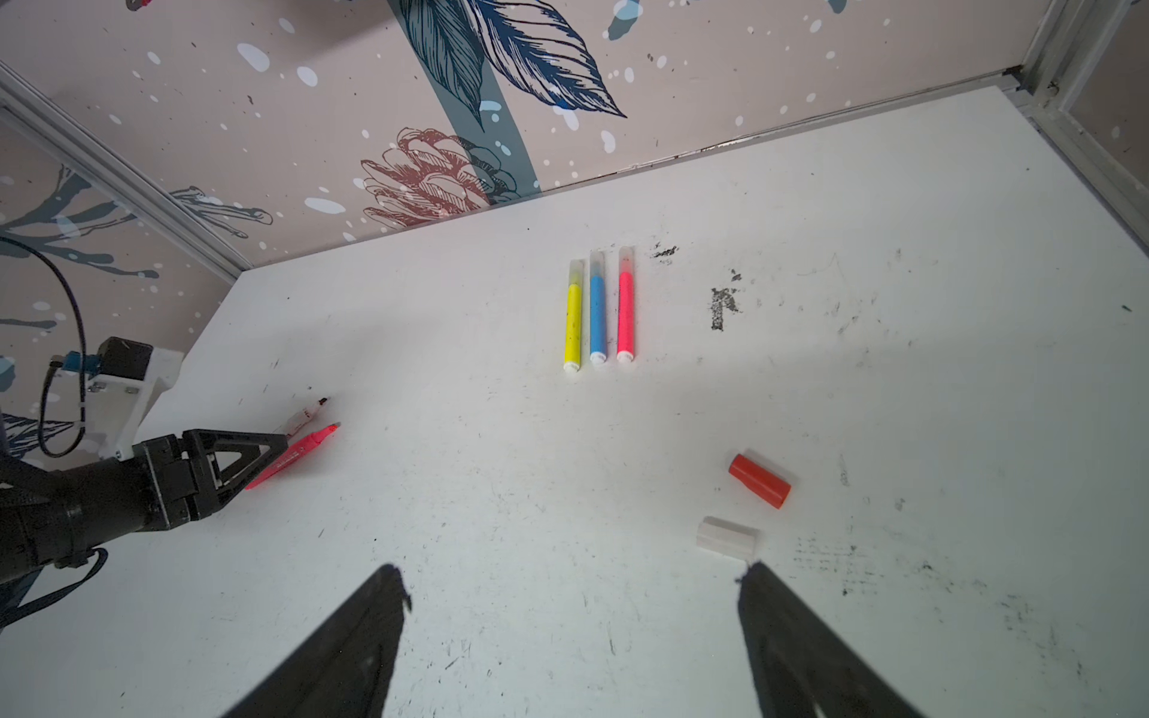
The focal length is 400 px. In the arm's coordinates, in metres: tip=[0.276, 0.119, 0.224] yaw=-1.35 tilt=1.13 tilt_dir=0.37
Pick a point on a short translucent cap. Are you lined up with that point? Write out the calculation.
Short translucent cap: pixel (726, 537)
Where the gripper would land, going straight down: (671, 637)
Offset right in the picture ≈ 0.046 m
Offset up in the picture ≈ 0.052 m
Picture right, in the arm's axes = (cos(yaw), sin(yaw)) = (cos(-1.35), sin(-1.35)) = (0.219, -0.976)
Picture up, in the arm's axes = (-sin(yaw), cos(yaw)) = (0.976, 0.219)
Move = offset right × picture right + offset up × picture up = 0.046 × (0.219, -0.976) + 0.052 × (0.976, 0.219) = (0.061, -0.034) m
New position = tip + move = (0.276, 0.119) + (0.061, -0.034) = (0.337, 0.085) m
Length of the move = √(0.061² + (-0.034)²) = 0.070 m
Lined up (within 0.02 m)? 0.070 ≥ 0.02, so no
